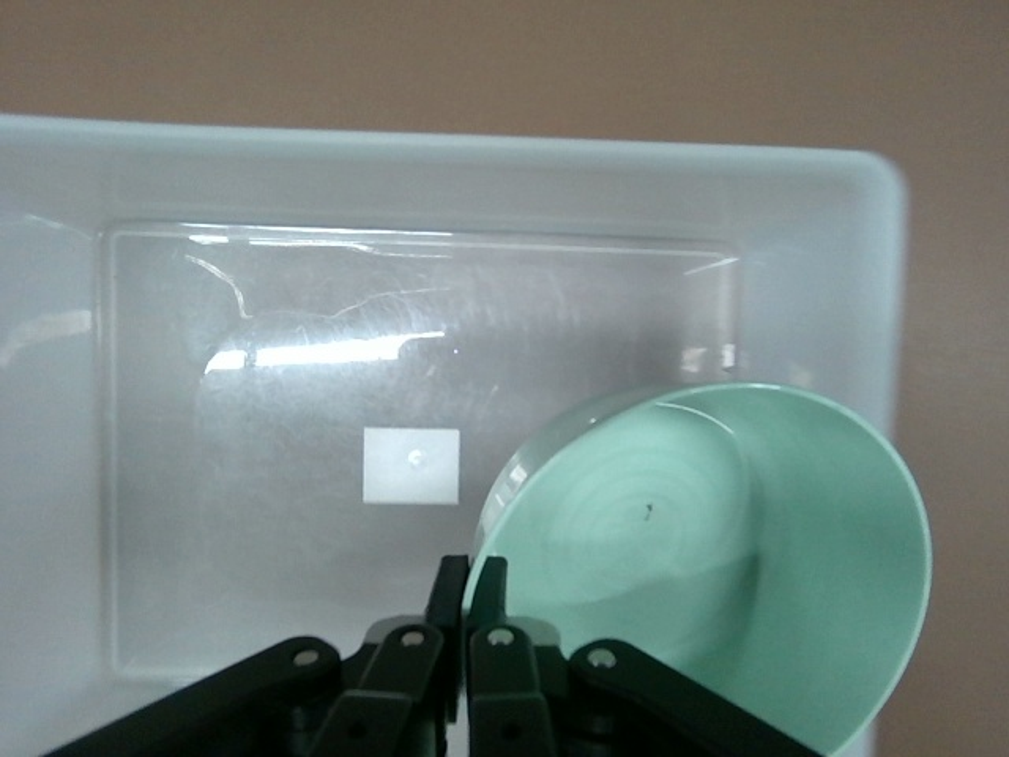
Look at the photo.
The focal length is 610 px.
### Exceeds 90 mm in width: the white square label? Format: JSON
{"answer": false}

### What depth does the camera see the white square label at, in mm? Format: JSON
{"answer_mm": 286}

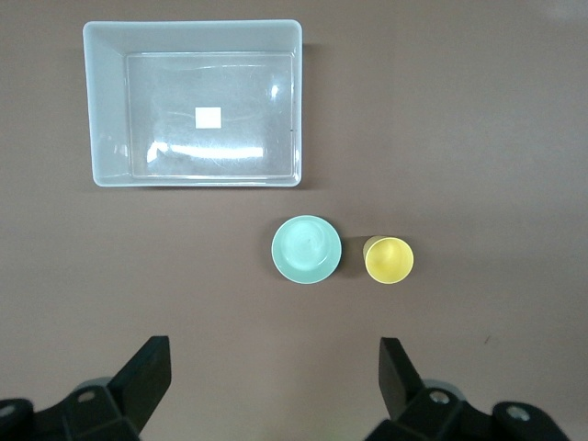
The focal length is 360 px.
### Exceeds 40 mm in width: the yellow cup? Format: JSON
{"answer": true}

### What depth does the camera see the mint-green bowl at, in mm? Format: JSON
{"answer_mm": 644}

